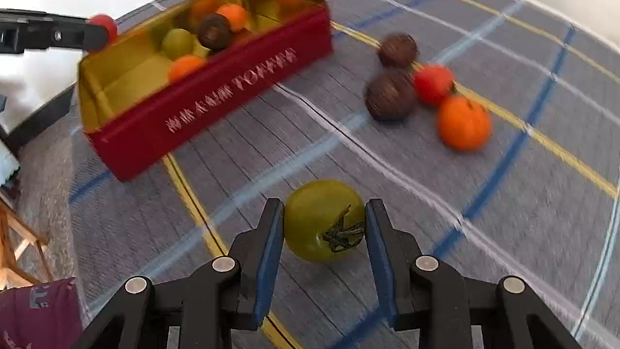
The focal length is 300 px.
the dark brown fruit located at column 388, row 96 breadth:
1.4in
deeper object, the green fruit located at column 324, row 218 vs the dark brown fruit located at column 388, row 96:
The dark brown fruit
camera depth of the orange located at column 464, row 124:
6.9in
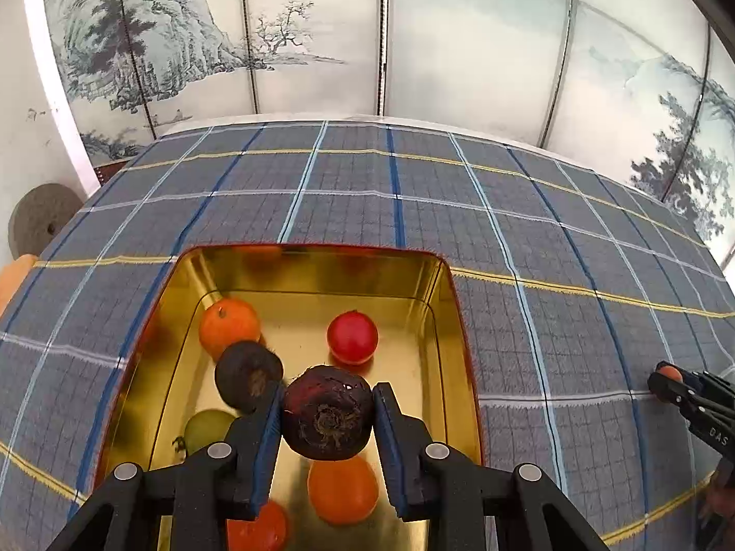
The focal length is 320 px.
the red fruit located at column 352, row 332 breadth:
1.2in
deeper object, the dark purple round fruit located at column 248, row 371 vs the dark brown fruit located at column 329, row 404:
The dark purple round fruit
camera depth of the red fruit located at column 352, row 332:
7.2in
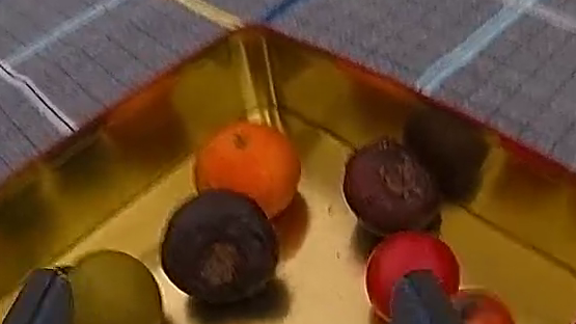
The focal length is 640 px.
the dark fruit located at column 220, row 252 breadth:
1.5in
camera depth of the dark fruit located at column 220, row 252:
8.1in
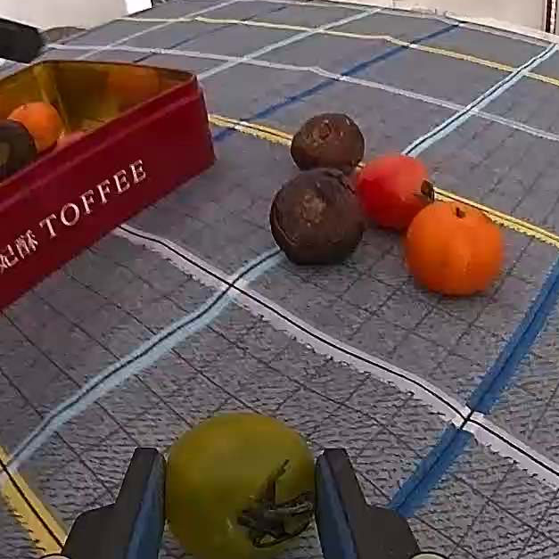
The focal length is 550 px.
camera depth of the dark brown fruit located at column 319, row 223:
8.1in
